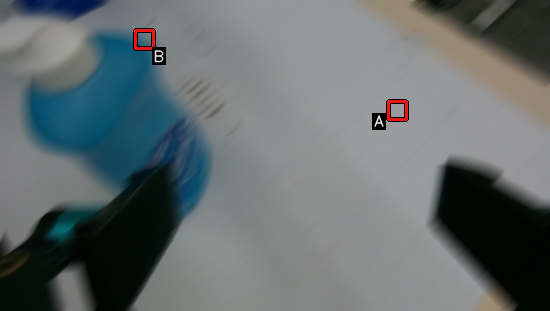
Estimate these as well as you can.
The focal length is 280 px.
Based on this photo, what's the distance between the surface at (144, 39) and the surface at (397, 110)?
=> 344 mm
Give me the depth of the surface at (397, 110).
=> 331 mm
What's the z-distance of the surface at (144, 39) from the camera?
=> 384 mm
